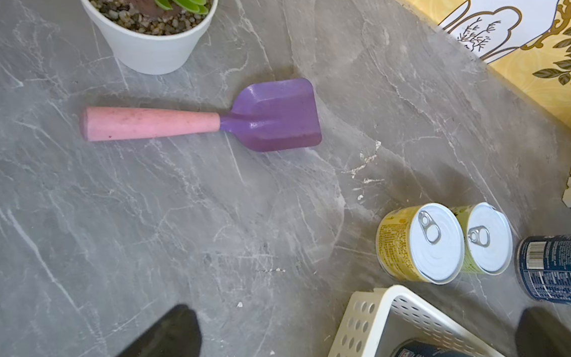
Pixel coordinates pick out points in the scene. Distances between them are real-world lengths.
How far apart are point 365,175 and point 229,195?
6.12 inches

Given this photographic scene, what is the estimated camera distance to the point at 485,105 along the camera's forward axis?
48.6 centimetres

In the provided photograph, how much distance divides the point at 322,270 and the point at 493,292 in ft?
0.828

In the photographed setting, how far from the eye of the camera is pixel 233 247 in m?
0.334

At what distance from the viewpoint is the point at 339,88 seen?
39.9 cm

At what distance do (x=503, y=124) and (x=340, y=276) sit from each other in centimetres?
37.0

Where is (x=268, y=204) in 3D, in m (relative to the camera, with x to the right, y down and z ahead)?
(-0.013, 0.023, 0.350)

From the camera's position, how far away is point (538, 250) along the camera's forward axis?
43.0 centimetres

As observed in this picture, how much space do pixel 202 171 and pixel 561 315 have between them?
54.1cm

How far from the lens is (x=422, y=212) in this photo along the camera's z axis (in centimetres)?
33.5

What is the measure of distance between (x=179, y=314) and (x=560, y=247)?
0.501 m

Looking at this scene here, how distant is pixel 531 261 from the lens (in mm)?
435

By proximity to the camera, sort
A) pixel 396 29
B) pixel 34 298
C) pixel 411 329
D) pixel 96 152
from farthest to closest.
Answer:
pixel 396 29 → pixel 411 329 → pixel 96 152 → pixel 34 298

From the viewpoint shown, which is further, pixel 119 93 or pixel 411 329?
pixel 411 329

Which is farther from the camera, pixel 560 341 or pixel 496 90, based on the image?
pixel 496 90

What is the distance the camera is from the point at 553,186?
19.93 inches

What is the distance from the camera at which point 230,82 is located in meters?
0.357

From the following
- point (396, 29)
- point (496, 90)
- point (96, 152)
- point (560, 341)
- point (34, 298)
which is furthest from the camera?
point (496, 90)

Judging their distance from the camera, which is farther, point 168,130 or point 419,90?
point 419,90

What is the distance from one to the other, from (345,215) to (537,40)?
0.417 m

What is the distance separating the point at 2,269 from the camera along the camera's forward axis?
0.285 metres

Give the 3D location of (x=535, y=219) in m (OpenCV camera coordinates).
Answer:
(0.394, 0.063, 0.476)

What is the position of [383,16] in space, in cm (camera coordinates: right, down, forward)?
(14.0, -21.8, 44.4)
